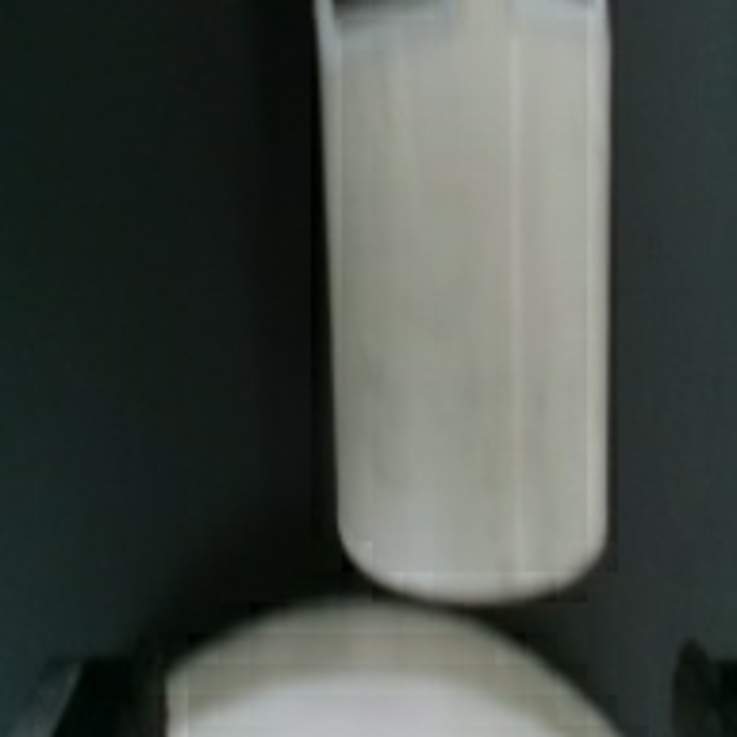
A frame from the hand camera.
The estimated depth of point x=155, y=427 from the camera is 5 inches.
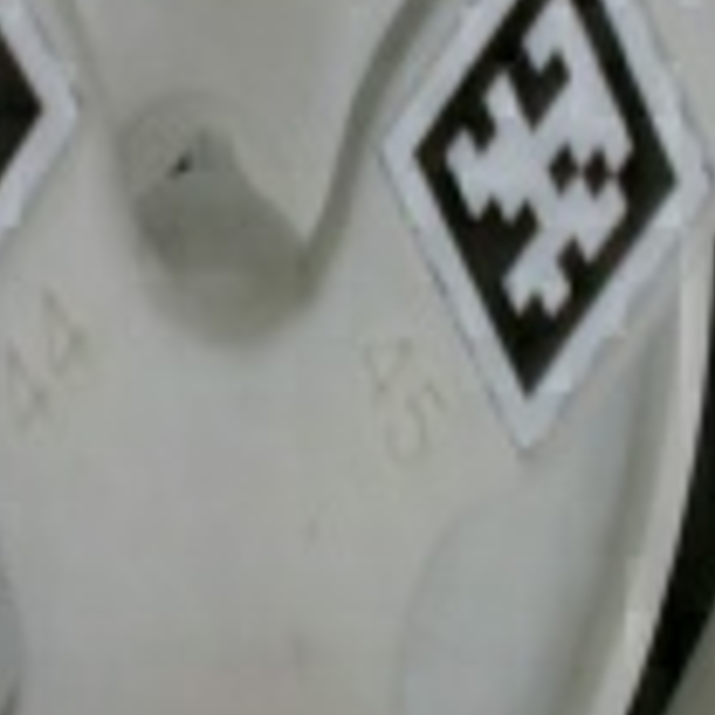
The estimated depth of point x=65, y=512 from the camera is 4 inches.
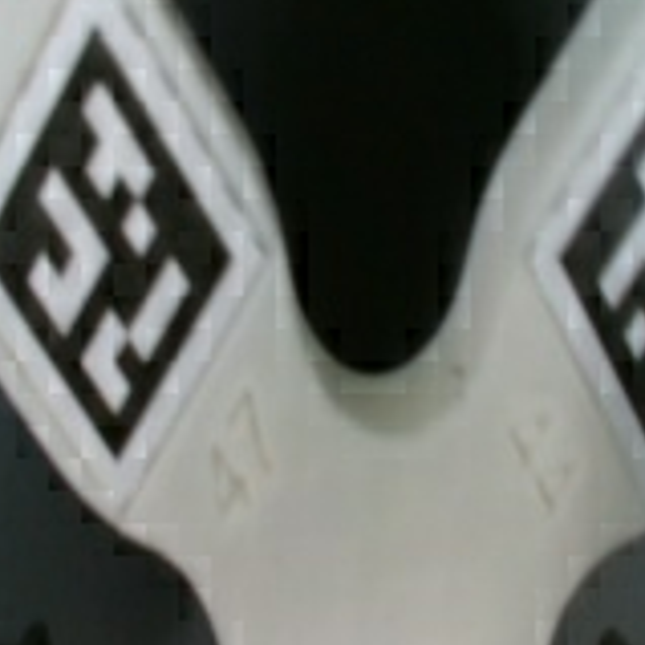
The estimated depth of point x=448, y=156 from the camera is 4 inches.
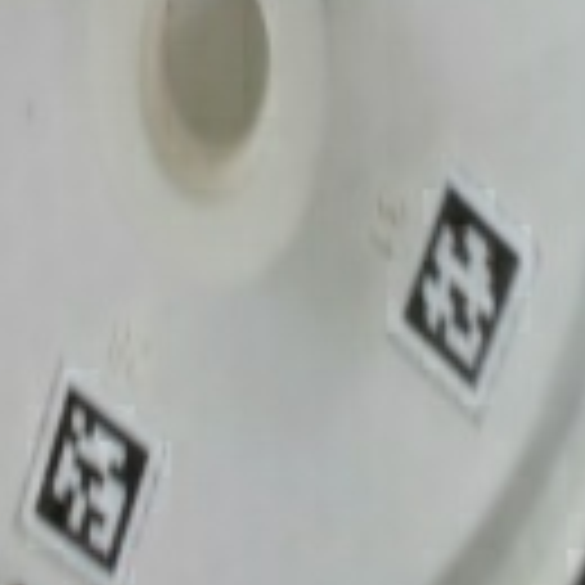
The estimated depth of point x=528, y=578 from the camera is 7 inches.
